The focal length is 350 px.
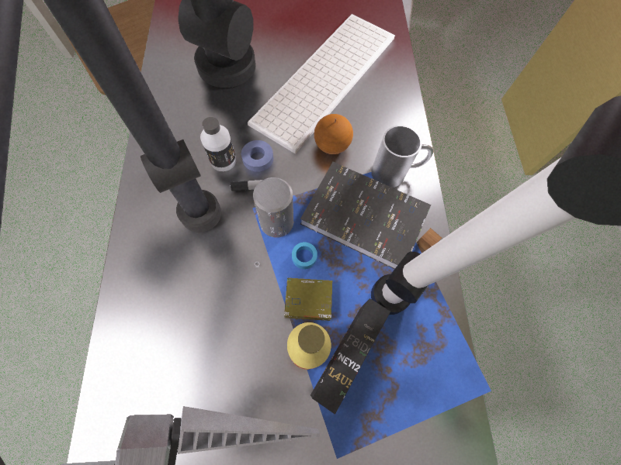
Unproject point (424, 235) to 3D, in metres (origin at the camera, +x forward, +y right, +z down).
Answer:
(0.658, 0.216, 0.005)

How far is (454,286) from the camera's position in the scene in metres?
0.652

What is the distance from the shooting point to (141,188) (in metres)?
0.708

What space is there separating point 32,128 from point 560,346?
2.617m

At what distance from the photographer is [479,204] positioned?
1650mm

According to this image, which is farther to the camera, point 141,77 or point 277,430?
point 141,77

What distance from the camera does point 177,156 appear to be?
1.630 feet

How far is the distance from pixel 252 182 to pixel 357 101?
12.79 inches

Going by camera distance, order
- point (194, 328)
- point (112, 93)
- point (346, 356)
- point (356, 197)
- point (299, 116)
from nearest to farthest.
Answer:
point (112, 93) < point (346, 356) < point (194, 328) < point (356, 197) < point (299, 116)

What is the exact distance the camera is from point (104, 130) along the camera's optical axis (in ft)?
5.713

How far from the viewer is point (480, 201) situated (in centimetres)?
165.8

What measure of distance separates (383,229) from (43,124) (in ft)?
6.275

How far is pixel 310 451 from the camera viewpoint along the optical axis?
54.4 cm

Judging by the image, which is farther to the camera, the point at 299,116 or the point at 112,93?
the point at 299,116

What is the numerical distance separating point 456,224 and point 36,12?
2.241m

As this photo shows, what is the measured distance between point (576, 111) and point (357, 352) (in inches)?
58.74

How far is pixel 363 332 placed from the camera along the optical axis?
52.8 cm

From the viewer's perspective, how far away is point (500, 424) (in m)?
1.302

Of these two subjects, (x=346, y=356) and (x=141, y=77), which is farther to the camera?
(x=346, y=356)

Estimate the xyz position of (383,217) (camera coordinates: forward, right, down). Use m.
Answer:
(0.672, 0.141, -0.029)

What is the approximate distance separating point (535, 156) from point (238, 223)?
62.08 inches

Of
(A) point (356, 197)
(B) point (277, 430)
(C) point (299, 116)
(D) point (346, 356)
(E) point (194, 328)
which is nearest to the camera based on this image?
(B) point (277, 430)

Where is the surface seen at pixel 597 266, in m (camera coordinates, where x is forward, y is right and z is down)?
(1.551, 1.282, 0.154)
